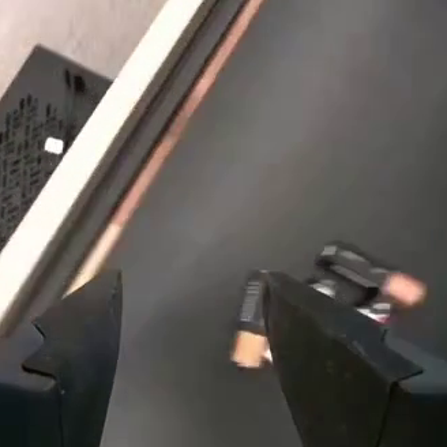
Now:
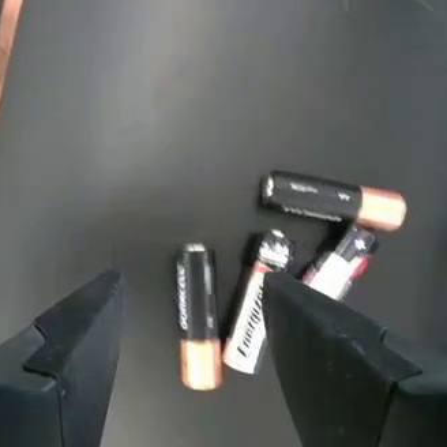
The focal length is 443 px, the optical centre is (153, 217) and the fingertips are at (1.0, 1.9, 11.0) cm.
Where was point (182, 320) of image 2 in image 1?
[245, 316]
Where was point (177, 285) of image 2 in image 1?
[245, 296]
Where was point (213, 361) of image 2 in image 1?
[260, 348]
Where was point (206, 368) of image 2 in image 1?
[253, 353]
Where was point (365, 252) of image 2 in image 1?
[388, 312]
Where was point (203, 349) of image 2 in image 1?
[254, 338]
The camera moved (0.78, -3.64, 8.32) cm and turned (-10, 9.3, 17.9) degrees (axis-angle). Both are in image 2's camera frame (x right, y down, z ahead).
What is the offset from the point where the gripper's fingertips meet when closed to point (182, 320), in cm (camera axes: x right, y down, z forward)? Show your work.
In image 1: (245, 316)
Lens distortion: small
Corrected for the turn = (245, 316) rotated by (10, -9.3, -17.9) degrees = (185, 216)
Disparity in y = 216 - 320 = -104 px
Pixels from centre = 216 - 217 = -1 px
Depth = (focal length * move down - pixels from centre * move ahead) / disparity = (443 * (-3.64) - (-1) * 8.32) / (-104) = (-1612.52 - (-8.32)) / (-104) = -1604.2 / (-104) = 15.4 cm
Right of the camera = (x - centre x) * depth / focal length = (182 - 153) * 15.4 / 443 = 1.0 cm
Down from the camera = (y - centre y) * depth / focal length = (320 - 217) * 15.4 / 443 = 3.6 cm
From the fingertips = (right, down, depth) - fingertips = (1.0, 3.6, 15.4) - (1.0, 1.9, 11.0) = (0.0, 1.7, 4.4) cm
If I closed now, would that point be between the fingertips? no
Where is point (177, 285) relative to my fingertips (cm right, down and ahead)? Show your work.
In image 1: (245, 296)
Lens distortion: small
Corrected for the turn = (245, 296) rotated by (10, -9.3, -17.9) degrees = (179, 198)
Disparity in y = 198 - 285 = -87 px
Pixels from centre = 198 - 217 = -19 px
Depth = (focal length * move down - pixels from centre * move ahead) / disparity = (443 * (-3.64) - (-19) * 8.32) / (-87) = (-1612.52 - (-158.08)) / (-87) = -1454.44 / (-87) = 16.7 cm
Right of the camera = (x - centre x) * depth / focal length = (177 - 153) * 16.7 / 443 = 0.9 cm
Down from the camera = (y - centre y) * depth / focal length = (285 - 217) * 16.7 / 443 = 2.6 cm
From the fingertips = (right, down, depth) - fingertips = (0.9, 2.6, 16.7) - (1.0, 1.9, 11.0) = (-0.1, 0.7, 5.7) cm
If I closed now, would that point be between the fingertips? no
